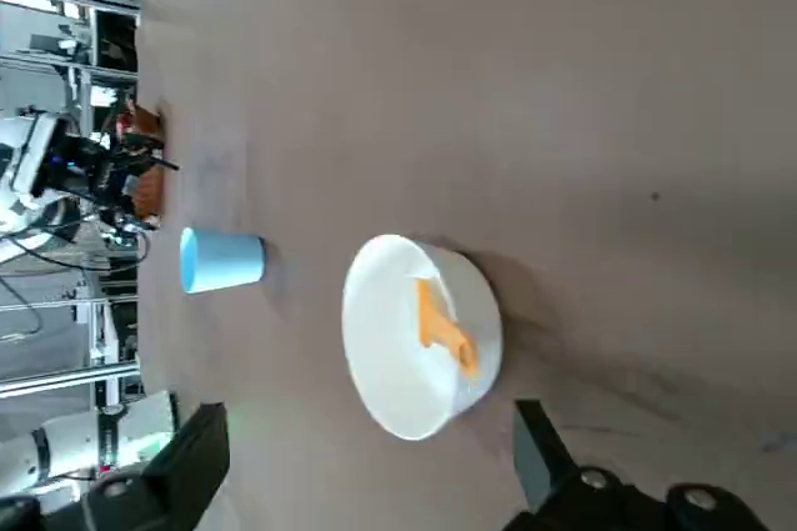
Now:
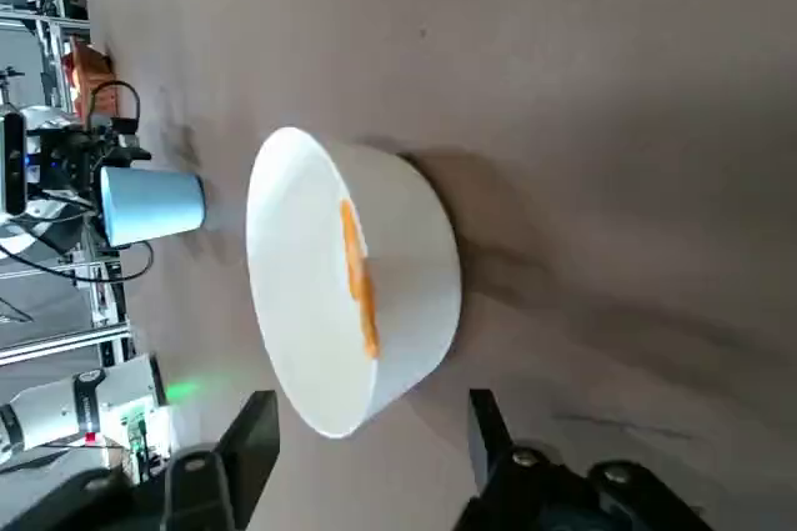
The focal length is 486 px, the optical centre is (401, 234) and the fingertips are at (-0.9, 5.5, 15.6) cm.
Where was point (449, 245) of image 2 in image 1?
[496, 317]
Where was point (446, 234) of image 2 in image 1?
[495, 309]
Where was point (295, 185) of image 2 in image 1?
[382, 269]
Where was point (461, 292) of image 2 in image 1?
[503, 348]
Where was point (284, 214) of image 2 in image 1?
[371, 286]
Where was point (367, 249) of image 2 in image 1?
[456, 317]
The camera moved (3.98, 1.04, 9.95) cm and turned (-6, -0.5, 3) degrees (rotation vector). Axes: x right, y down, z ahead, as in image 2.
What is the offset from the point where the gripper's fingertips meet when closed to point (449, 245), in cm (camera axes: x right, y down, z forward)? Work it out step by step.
Match in image 1: (496, 317)
Lens distortion: small
With the camera's turn undone = (496, 317) rotated by (6, 0.5, -3) degrees = (502, 260)
Disparity in x = 502 − 449 = 53 px
Pixels from centre = 502 − 401 = 101 px
Depth = (focal length × move right − pixels from centre × move ahead) / disparity = (486 × 3.98 − 101 × 9.95) / 53 = (1934.28 − 1004.95) / 53 = 929.33 / 53 = 17.5 cm
Right of the camera = (x − centre x) × depth / focal length = (449 − 401) × 17.5 / 486 = 1.7 cm
Down from the camera = (y − centre y) × depth / focal length = (245 − 234) × 17.5 / 486 = 0.4 cm
From the fingertips = (right, down, depth) − fingertips = (1.7, 0.4, 17.5) − (-0.9, 5.5, 15.6) = (2.6, -5.1, 1.9) cm
Would closing now pinch that exact spot? no
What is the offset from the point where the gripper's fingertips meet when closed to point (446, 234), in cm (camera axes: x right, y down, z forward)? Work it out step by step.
Match in image 1: (495, 309)
Lens distortion: small
With the camera's turn undone = (495, 309) rotated by (6, 0.5, -3) degrees = (501, 253)
Disparity in x = 501 − 446 = 55 px
Pixels from centre = 501 − 401 = 100 px
Depth = (focal length × move right − pixels from centre × move ahead) / disparity = (486 × 3.98 − 100 × 9.95) / 55 = (1934.28 − 995) / 55 = 939.28 / 55 = 17.1 cm
Right of the camera = (x − centre x) × depth / focal length = (446 − 401) × 17.1 / 486 = 1.6 cm
Down from the camera = (y − centre y) × depth / focal length = (234 − 234) × 17.1 / 486 = 0.0 cm
From the fingertips = (right, down, depth) − fingertips = (1.6, 0.0, 17.1) − (-0.9, 5.5, 15.6) = (2.5, -5.5, 1.5) cm
Would closing now pinch that exact spot? no
